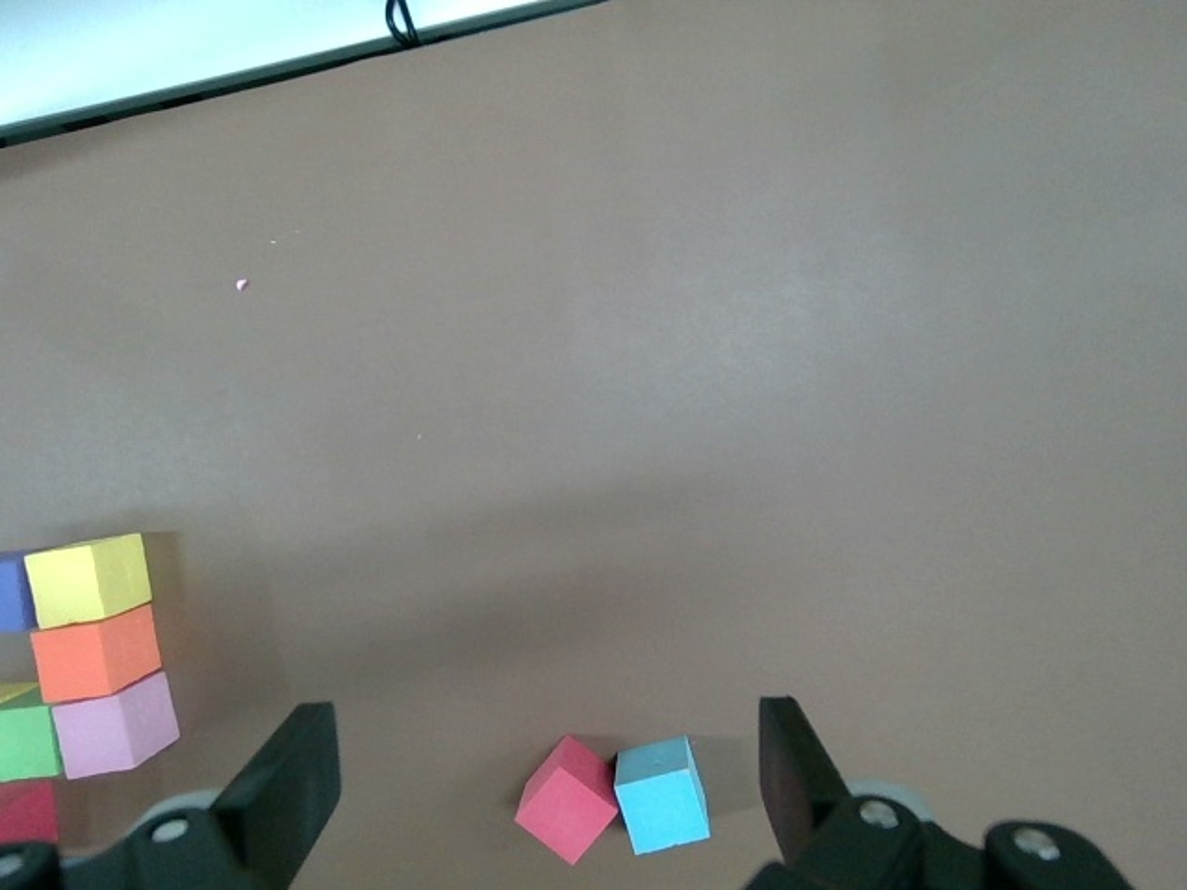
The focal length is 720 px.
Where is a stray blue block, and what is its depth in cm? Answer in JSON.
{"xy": [657, 783], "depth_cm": 56.1}
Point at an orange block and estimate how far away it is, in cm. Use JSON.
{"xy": [93, 659], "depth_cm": 58.2}
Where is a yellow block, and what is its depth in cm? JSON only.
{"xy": [93, 579], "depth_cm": 57.7}
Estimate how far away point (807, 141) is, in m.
0.578
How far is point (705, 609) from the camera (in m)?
0.606
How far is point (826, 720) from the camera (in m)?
0.604
